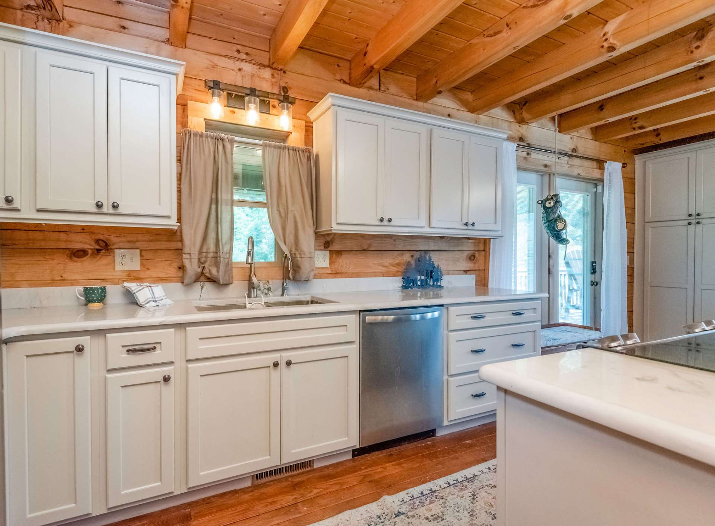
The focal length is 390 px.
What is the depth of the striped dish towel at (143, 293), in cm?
213.1
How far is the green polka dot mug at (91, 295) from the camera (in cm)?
207.4
